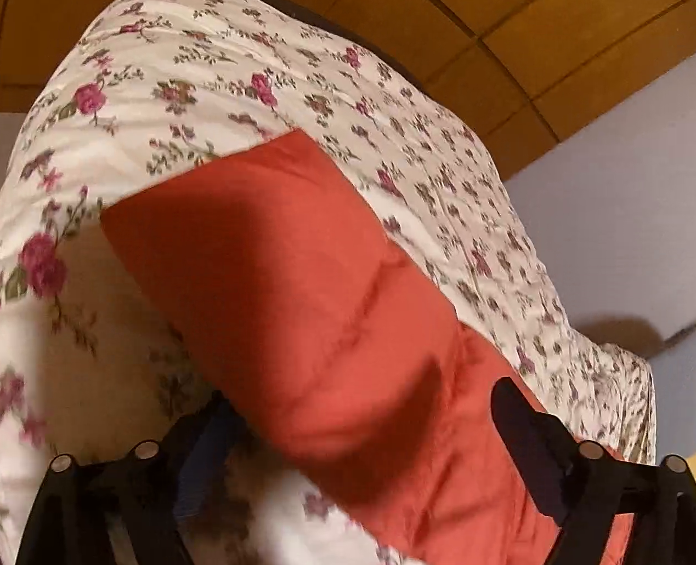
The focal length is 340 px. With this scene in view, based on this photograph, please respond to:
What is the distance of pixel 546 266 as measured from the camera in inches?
51.25

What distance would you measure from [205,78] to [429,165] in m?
0.239

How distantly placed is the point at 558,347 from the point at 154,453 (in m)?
0.393

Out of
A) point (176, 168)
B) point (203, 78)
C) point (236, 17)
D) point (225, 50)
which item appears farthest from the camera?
point (236, 17)

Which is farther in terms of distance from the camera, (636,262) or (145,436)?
(636,262)

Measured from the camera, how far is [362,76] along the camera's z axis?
1.118 ft

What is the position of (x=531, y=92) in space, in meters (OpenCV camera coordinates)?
(0.626, -0.674, 0.918)

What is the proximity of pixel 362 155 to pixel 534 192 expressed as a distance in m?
1.415

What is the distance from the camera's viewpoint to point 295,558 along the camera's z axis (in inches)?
3.57

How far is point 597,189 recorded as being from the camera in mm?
1112

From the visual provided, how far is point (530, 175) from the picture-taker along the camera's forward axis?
136.5 cm

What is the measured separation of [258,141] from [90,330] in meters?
0.142

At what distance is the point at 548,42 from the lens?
2.324ft

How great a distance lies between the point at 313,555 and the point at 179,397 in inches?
2.99

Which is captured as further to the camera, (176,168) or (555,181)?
(555,181)

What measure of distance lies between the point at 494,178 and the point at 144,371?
0.523m

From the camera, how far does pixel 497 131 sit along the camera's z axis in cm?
110.3

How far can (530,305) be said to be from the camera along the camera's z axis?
33.3cm

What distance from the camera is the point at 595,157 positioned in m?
1.109

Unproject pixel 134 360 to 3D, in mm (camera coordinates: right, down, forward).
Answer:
(-71, 25, 93)

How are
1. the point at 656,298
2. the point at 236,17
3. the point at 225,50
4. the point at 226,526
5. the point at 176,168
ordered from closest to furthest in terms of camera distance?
1. the point at 226,526
2. the point at 176,168
3. the point at 225,50
4. the point at 236,17
5. the point at 656,298

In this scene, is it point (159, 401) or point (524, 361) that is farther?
point (524, 361)

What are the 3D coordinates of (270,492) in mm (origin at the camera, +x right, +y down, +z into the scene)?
(-28, 73, 100)
